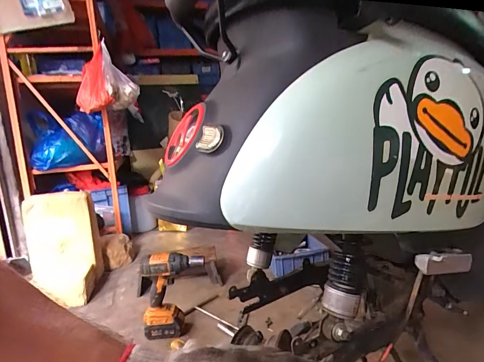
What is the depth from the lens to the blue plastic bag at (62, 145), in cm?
151.2
